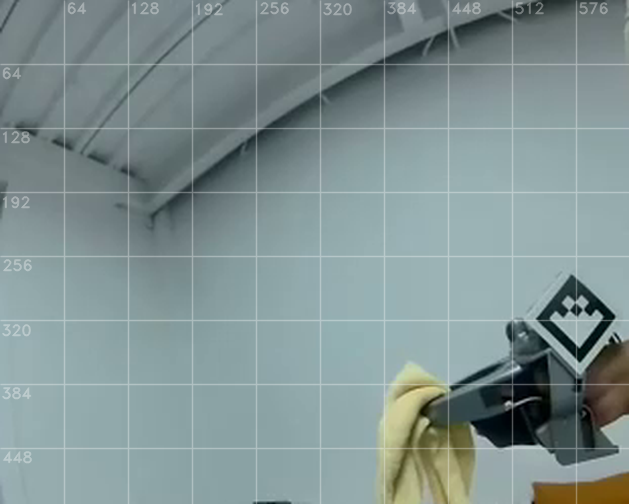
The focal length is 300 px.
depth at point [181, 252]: 2.01 meters
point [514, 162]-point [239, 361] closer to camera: Point [514, 162]
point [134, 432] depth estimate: 1.24 meters
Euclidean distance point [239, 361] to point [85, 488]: 1.04 meters
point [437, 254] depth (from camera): 1.34 meters
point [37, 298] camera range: 1.17 meters
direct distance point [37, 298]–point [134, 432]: 0.89 meters
